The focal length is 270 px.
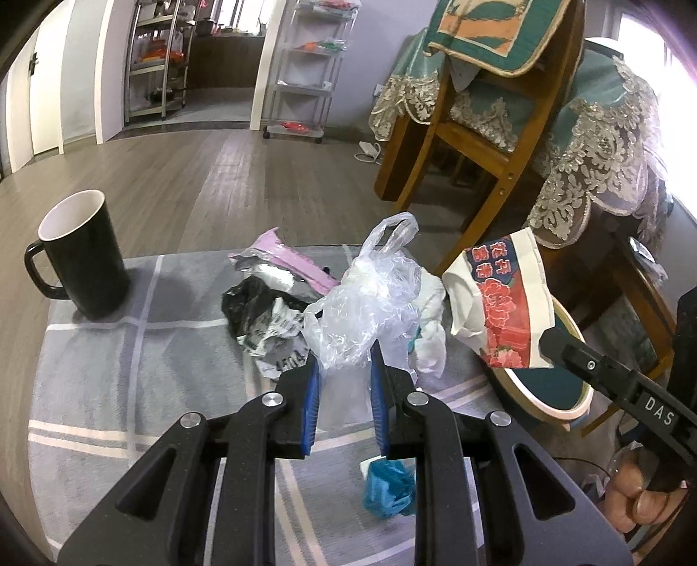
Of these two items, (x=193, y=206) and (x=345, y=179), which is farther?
(x=345, y=179)

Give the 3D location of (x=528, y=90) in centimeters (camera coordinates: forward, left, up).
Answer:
(32.5, -35.7, 38.1)

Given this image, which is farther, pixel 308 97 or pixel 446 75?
pixel 308 97

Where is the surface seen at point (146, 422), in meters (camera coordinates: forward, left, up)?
(0.153, 0.164, -0.113)

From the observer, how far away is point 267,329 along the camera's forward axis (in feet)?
0.68

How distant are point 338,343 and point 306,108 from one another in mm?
1651

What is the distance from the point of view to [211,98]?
1951mm

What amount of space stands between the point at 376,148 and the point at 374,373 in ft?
5.34

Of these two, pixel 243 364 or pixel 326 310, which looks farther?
pixel 243 364

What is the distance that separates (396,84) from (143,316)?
966 mm

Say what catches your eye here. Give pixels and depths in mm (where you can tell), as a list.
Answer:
- grey rug (131, 370): 176 mm
- clear plastic bag (366, 301)
- cream paper bag (501, 305): 155 mm
- black mug (83, 257)

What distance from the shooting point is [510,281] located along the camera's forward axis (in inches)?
6.20

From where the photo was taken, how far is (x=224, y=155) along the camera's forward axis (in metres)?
1.03

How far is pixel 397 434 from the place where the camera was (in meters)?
0.07

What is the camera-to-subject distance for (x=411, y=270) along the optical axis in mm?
144

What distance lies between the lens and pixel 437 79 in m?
0.62

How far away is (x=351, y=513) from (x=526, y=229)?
0.25 meters

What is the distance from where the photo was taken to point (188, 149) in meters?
1.03
